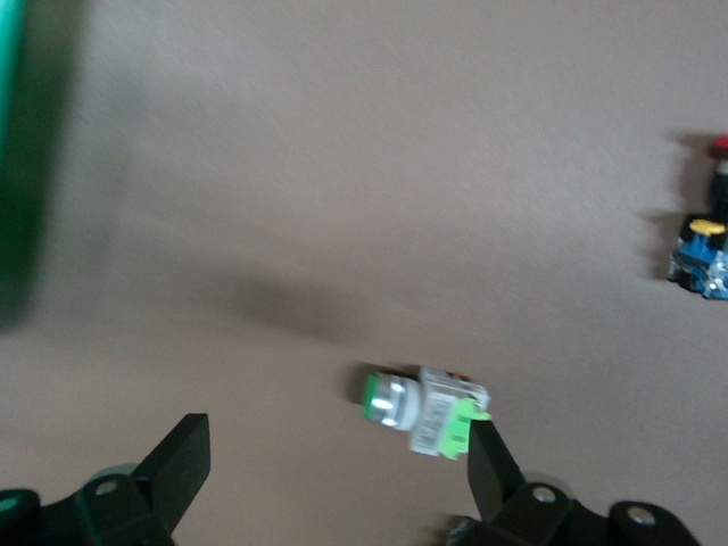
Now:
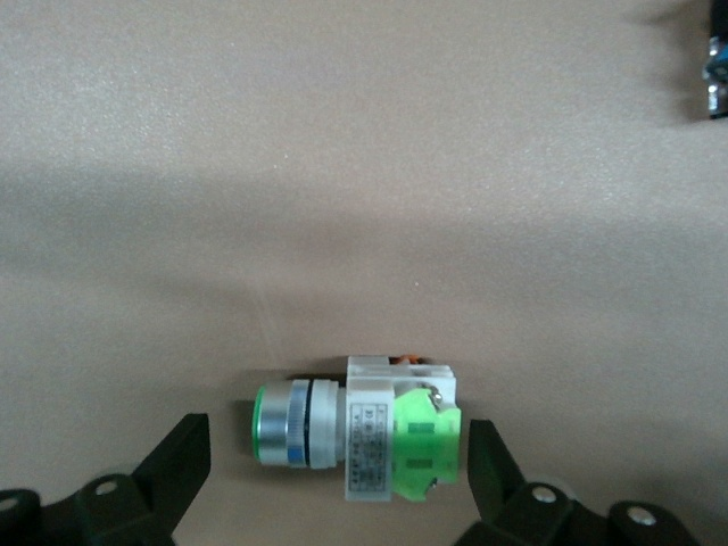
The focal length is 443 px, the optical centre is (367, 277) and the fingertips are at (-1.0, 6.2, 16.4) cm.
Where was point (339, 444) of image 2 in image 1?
[415, 418]
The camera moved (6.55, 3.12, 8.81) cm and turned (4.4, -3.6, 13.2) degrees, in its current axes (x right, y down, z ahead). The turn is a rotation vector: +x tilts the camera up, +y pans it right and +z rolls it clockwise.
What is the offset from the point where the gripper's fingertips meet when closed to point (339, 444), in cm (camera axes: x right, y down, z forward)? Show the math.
In image 1: (415, 418)
Lens distortion: small
Corrected for the turn = (415, 418) rotated by (-4.4, 3.6, -13.2) degrees = (481, 439)
Shift in x = 481 - 339 = 142 px
Pixels from centre = 481 - 367 = 114 px
Depth = (focal length * move right - pixels from centre * move ahead) / shift = (443 * 6.55 - 114 * 8.81) / 142 = (2901.65 - 1004.34) / 142 = 1897.31 / 142 = 13.4 cm
Right of the camera = (x - centre x) * depth / focal length = (339 - 367) * 13.4 / 443 = -0.8 cm
Down from the camera = (y - centre y) * depth / focal length = (444 - 277) * 13.4 / 443 = 5.1 cm
From the fingertips = (right, down, depth) - fingertips = (-0.8, 5.1, 13.4) - (-1.0, 6.2, 16.4) = (0.2, -1.1, -3.0) cm
Would closing now pinch that exact spot? maybe
